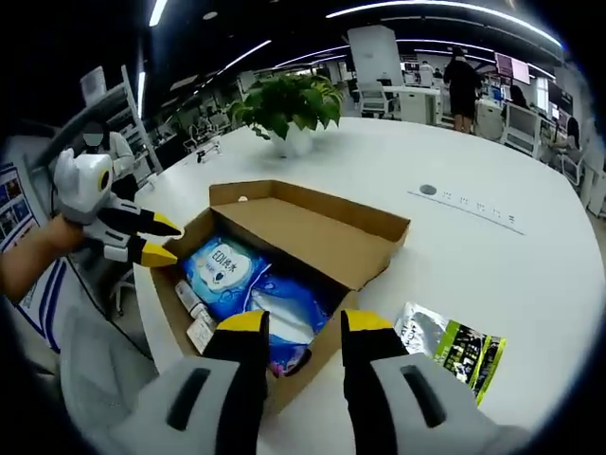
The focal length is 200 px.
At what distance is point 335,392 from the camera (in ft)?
0.506

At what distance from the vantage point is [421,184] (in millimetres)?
390

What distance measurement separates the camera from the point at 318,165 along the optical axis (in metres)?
0.565

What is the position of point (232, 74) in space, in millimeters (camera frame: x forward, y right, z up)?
(4939, -2357, 4967)

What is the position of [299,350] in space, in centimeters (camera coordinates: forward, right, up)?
(15.9, -0.4, -11.7)

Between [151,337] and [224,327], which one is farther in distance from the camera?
[151,337]

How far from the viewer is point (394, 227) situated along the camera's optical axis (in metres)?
0.272

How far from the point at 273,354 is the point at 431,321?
0.610 feet

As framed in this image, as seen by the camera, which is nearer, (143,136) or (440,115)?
(143,136)

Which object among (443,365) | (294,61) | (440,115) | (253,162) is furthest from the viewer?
(294,61)

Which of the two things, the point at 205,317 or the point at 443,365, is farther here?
the point at 205,317

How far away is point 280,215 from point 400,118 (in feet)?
10.372

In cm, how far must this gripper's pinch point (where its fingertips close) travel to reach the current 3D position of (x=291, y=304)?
8.3

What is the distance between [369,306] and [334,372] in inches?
3.67

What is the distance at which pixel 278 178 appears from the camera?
555 mm

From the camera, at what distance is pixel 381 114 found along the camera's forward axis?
2712 mm

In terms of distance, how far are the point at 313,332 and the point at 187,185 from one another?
0.835 metres

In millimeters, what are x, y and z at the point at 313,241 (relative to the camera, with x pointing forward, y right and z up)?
(245, 13, -21)

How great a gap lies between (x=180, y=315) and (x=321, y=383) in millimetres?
200

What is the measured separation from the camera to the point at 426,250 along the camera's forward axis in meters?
0.263

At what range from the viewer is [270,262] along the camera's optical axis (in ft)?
0.818

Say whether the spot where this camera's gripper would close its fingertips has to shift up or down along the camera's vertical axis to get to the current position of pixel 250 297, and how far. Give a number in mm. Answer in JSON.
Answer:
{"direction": "down", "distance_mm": 32}

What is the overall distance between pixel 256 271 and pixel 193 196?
54.0 centimetres

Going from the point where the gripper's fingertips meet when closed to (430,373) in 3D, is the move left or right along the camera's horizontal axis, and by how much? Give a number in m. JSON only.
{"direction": "right", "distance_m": 0.031}

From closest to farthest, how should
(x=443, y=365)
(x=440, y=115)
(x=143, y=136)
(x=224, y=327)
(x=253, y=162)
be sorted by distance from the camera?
1. (x=224, y=327)
2. (x=443, y=365)
3. (x=253, y=162)
4. (x=143, y=136)
5. (x=440, y=115)

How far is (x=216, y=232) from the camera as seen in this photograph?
0.354 m

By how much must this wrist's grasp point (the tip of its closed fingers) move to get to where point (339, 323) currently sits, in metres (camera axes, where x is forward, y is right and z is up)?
(0.025, 0.019, -0.029)
